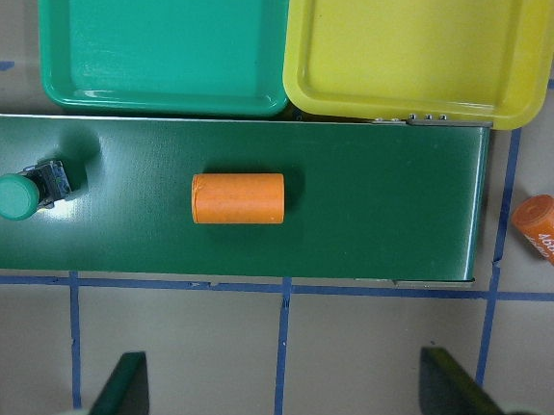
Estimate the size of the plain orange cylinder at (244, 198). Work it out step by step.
Physical size ≈ 7.8 cm
Edges: (192, 198), (283, 198)
Size in the image = 283 - 192 = 91 px
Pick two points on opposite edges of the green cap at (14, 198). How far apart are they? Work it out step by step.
Physical size ≈ 3.9 cm
Edges: (14, 174), (14, 220)
Size in the image = 220 - 174 = 46 px
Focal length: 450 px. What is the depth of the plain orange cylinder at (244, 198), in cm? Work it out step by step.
Distance = focal length · physical size / size in the image = 450 · 7.8 / 91 = 38.6 cm
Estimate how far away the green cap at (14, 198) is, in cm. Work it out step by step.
Distance = focal length · physical size / size in the image = 450 · 3.9 / 46 = 38.2 cm
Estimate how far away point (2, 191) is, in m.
0.374
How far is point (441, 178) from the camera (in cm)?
41.9
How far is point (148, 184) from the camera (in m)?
0.424
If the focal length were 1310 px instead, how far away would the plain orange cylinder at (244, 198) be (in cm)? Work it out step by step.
Distance = focal length · physical size / size in the image = 1310 · 7.8 / 91 = 112.3 cm
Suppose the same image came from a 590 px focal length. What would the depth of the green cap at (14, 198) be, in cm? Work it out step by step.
Distance = focal length · physical size / size in the image = 590 · 3.9 / 46 = 50.0 cm
